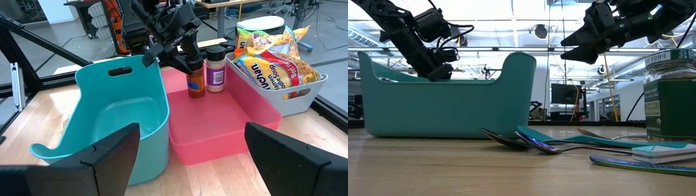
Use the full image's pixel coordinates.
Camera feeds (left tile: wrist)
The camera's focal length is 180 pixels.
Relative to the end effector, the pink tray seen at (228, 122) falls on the right.
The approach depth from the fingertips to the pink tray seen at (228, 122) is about 0.24 metres.
